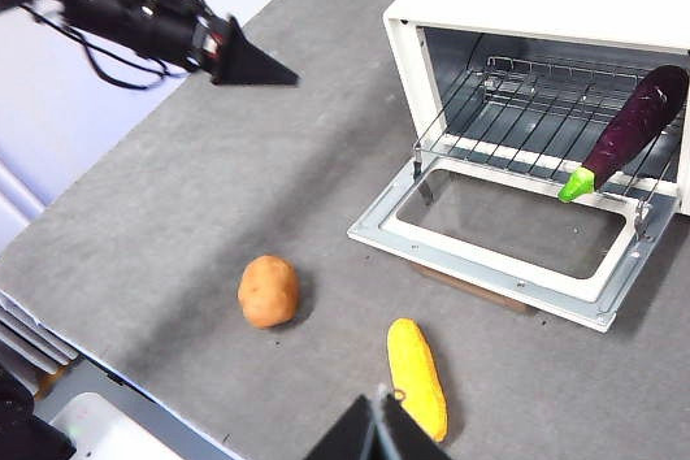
To fit around the eggplant at pixel [632, 125], the fingers should spread 1.4 inches.
In real life, the eggplant at pixel [632, 125] is about 5.5 inches long.
Ranking the bright green stem cap at pixel [577, 186] and the open door at pixel [503, 238] by depth, the farther comes out as the open door.
